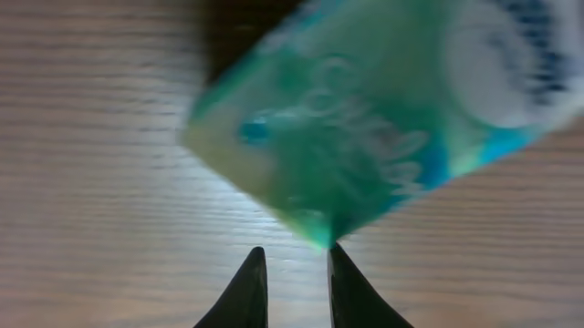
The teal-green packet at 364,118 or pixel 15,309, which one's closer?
The teal-green packet at 364,118.
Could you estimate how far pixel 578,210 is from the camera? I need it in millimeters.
About 112 millimeters.
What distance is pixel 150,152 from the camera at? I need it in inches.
About 3.7 inches.
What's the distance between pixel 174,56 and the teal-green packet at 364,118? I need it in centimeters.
About 5.3 centimeters.
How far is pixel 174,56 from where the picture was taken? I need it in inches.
About 3.1 inches.
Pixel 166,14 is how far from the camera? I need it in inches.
About 2.9 inches.
